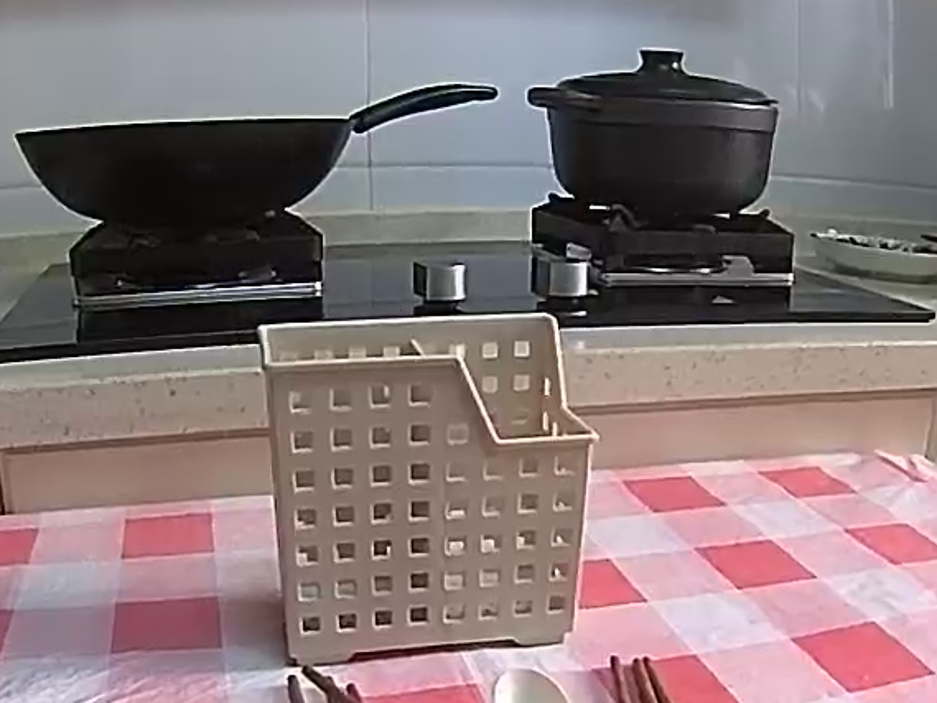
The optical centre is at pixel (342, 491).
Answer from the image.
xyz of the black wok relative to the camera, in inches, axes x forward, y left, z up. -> (31.2, 5.0, 9.5)
